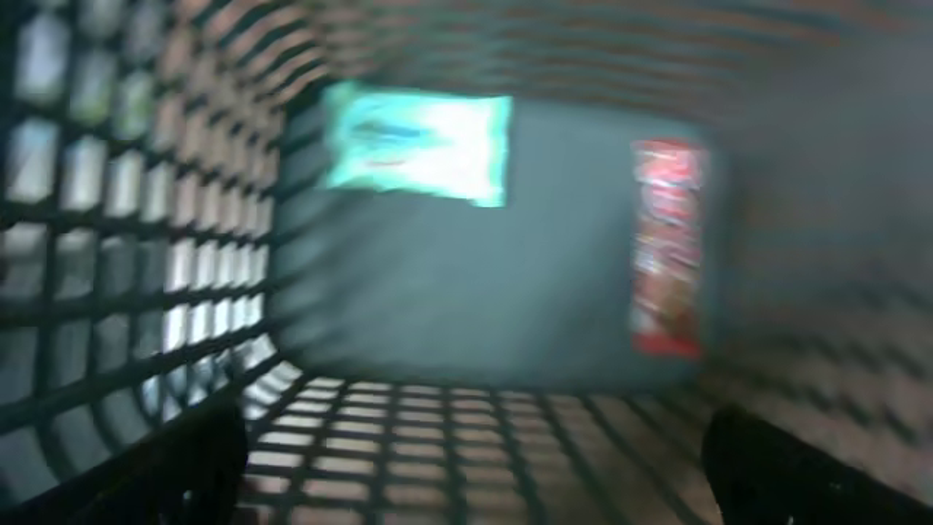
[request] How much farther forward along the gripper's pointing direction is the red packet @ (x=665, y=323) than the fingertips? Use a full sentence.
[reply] The along-axis distance from the fingertips to the red packet works out to 25.9cm.
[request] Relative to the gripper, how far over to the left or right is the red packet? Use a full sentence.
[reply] The left/right displacement of the red packet relative to the tool tip is 16.2cm to the right.
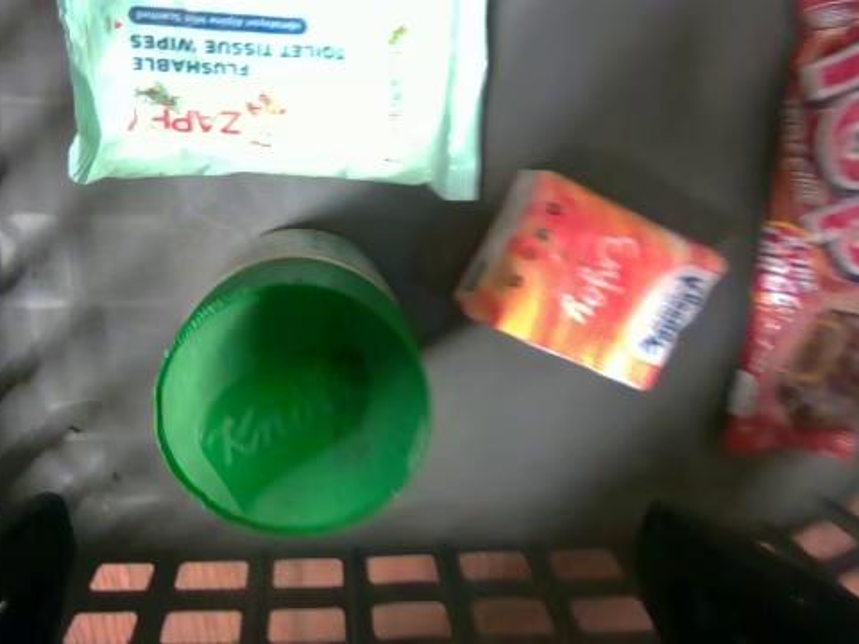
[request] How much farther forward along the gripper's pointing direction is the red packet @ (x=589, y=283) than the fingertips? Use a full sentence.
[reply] The along-axis distance from the fingertips to the red packet @ (x=589, y=283) works out to 10.4cm.
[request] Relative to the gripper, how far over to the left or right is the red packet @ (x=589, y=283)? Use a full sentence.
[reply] The left/right displacement of the red packet @ (x=589, y=283) relative to the tool tip is 7.8cm to the right.
